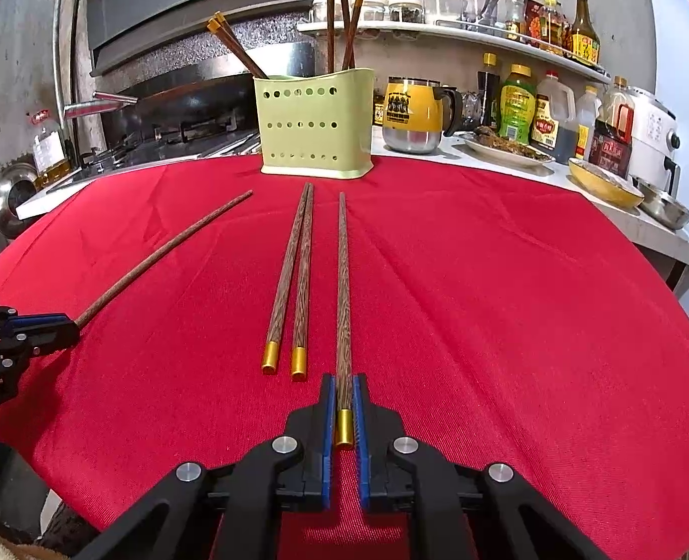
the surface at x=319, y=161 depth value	354 millimetres
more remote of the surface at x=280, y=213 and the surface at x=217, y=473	The surface at x=280, y=213
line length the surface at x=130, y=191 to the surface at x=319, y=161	312 millimetres
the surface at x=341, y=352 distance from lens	144 millimetres
